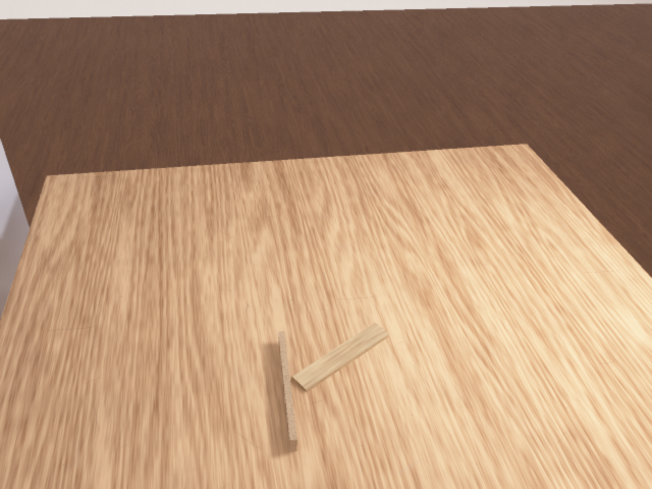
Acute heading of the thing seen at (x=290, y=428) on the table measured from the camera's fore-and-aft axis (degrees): 9
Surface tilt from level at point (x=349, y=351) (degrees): 1
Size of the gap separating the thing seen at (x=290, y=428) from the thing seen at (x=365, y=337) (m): 0.004
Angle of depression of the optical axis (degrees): 38
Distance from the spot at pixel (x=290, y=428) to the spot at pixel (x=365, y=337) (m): 0.184
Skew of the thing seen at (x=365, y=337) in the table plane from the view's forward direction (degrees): 47
